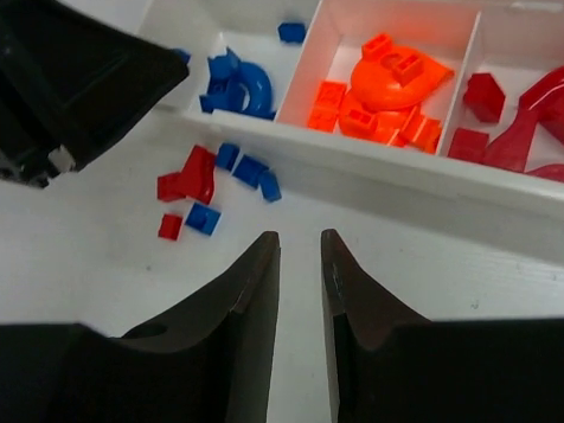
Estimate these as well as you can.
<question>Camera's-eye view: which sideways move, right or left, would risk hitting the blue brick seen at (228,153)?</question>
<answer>Left.</answer>
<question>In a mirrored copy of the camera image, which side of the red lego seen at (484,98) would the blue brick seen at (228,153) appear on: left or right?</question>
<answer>Right.</answer>
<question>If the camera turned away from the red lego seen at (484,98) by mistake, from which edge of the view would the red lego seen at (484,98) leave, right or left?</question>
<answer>Right.</answer>
